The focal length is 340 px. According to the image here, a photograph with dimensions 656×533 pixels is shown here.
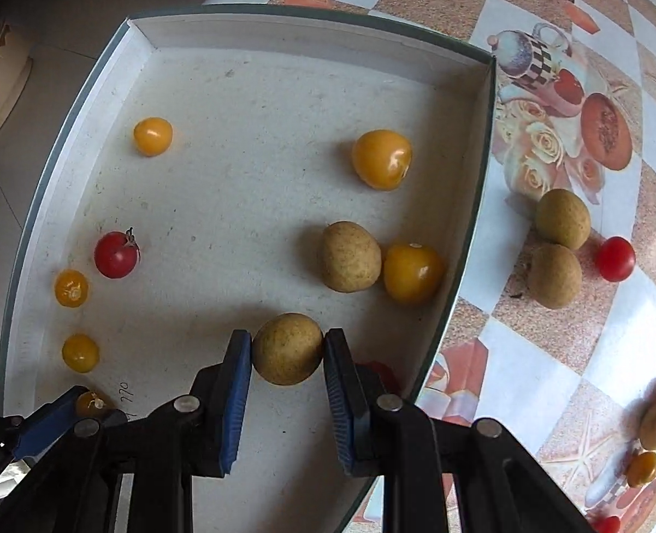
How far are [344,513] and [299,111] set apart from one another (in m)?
0.18

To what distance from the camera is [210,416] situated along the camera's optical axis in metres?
0.07

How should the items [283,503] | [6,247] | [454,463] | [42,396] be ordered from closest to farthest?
1. [454,463]
2. [283,503]
3. [42,396]
4. [6,247]

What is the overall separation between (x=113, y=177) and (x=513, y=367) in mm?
230

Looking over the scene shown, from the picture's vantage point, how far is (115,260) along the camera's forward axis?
0.13 m

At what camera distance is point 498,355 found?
0.13m

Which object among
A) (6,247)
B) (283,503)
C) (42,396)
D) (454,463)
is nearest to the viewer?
(454,463)

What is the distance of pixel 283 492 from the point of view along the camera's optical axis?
13.2 cm

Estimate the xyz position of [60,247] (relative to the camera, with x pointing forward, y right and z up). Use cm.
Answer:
(15.9, -16.4, 1.1)

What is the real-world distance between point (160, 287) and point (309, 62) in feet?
0.46

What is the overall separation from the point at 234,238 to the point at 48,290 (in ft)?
0.45

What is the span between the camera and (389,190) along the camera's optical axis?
5.58 inches

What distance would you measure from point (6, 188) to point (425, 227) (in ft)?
5.62

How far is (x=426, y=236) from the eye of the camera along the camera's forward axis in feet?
0.45

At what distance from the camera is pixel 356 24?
0.12 meters

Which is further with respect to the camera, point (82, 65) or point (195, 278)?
point (82, 65)

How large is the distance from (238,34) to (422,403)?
20.6cm

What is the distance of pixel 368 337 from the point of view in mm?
136

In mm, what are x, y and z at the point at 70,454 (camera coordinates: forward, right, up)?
(49, -55, -43)

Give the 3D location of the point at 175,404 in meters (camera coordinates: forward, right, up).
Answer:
(0.074, -0.038, -0.036)

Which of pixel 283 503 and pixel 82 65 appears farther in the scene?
pixel 82 65

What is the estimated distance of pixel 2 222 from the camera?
932 mm
